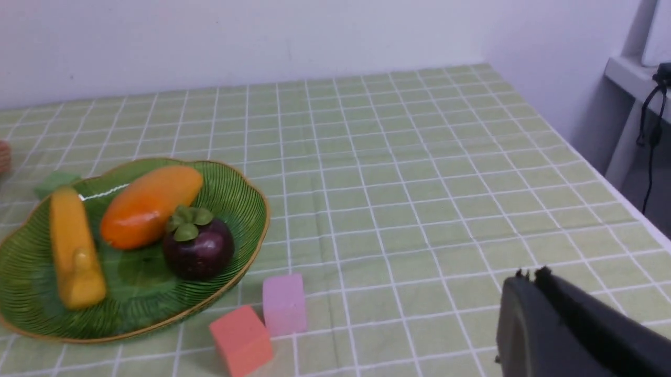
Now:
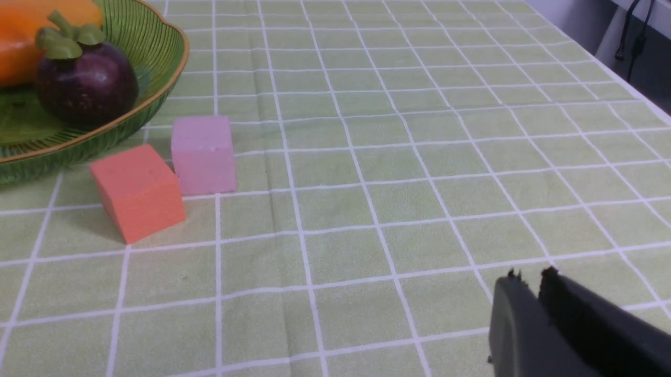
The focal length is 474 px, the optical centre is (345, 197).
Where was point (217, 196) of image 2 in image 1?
[294, 335]
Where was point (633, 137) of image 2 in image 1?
[630, 262]
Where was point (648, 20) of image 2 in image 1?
[662, 114]
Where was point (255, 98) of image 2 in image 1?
[317, 240]
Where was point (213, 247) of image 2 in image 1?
out of view
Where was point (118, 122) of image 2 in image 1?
[226, 288]
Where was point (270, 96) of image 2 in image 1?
[329, 238]
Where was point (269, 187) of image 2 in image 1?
[332, 325]
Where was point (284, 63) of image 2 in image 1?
[338, 203]
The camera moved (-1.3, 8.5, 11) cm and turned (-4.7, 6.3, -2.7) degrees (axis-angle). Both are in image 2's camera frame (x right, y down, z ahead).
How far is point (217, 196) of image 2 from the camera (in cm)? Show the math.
Same point in image 1: (294, 335)
Lens distortion: small
With the camera's turn undone = (294, 335) rotated by (4.7, -6.3, 2.7) degrees = (236, 292)
Shift in y = 292 - 196 = 96 px
Pixels from centre = 292 - 197 = 95 px
Depth = (focal length * move down - pixels from centre * move ahead) / shift = (474 * 8.5 - 95 * 11) / 96 = (4029 - 1045) / 96 = 2984 / 96 = 31.1 cm
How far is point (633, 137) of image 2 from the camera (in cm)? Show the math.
Same point in image 1: (630, 262)
Lens distortion: small
With the camera's turn undone = (630, 262) rotated by (4.7, -6.3, 2.7) degrees = (559, 231)
Shift in y = 231 - 137 = 94 px
Pixels from centre = 231 - 197 = 34 px
Depth = (focal length * move down - pixels from centre * move ahead) / shift = (474 * 8.5 - 34 * 11) / 94 = (4029 - 374) / 94 = 3655 / 94 = 38.9 cm
